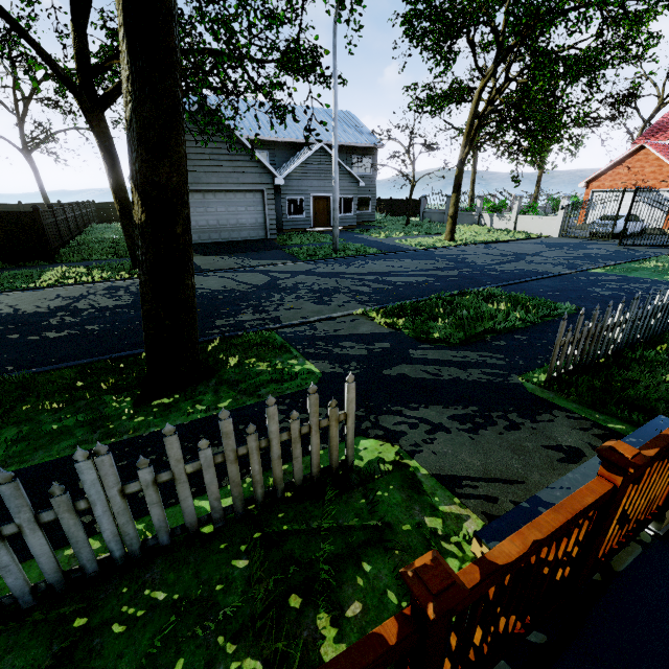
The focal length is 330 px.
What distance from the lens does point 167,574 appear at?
248 centimetres

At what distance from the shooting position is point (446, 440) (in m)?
3.79

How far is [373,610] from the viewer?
221cm

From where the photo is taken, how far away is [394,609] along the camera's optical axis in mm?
2211

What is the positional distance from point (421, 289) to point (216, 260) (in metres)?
9.08

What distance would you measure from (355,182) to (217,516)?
25.6m

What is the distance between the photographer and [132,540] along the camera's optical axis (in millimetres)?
2504

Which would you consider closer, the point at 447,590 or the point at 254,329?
the point at 447,590

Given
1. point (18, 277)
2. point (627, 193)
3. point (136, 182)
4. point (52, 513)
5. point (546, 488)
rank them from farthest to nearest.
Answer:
point (627, 193) > point (18, 277) > point (136, 182) > point (546, 488) > point (52, 513)

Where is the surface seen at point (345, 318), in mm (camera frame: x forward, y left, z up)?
(7988, -262, 387)

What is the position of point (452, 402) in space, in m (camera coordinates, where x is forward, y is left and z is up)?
(4.51, -1.59, -0.92)

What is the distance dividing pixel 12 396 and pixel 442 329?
7.30 meters

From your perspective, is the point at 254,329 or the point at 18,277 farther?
the point at 18,277

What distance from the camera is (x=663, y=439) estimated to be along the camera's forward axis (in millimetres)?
1744

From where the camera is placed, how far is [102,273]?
12.0 metres

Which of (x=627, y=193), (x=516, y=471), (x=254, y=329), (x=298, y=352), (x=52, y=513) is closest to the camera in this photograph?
(x=52, y=513)

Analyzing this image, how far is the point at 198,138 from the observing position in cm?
1516

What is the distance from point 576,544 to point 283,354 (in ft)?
16.1

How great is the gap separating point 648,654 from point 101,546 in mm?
3605

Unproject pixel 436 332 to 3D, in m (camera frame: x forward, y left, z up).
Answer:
(6.59, -2.01, 0.03)

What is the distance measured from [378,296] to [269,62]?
534 inches

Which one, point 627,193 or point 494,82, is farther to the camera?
point 494,82

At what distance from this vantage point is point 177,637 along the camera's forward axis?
6.91 ft
